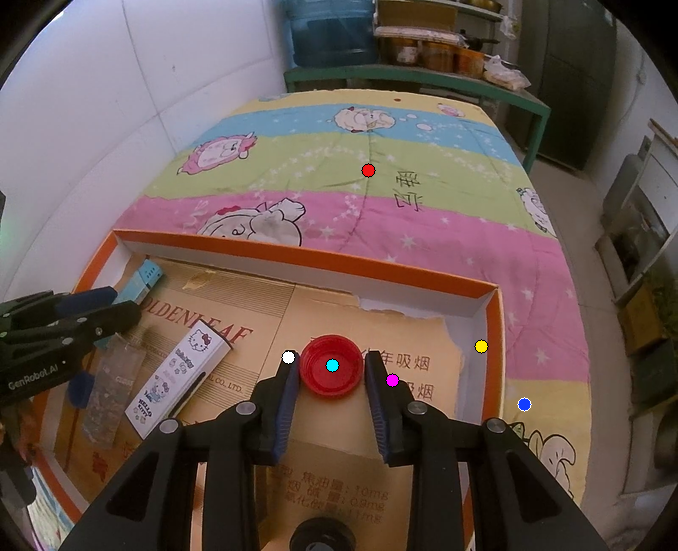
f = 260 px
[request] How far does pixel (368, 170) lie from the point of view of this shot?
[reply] 227mm
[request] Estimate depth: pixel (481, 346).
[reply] 114mm
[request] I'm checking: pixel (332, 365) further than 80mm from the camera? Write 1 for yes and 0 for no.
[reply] 1
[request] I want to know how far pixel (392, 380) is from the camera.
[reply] 97mm
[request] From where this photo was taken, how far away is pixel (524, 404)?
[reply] 109mm
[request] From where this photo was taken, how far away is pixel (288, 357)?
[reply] 113mm
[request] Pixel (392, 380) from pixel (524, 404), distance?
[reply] 91mm
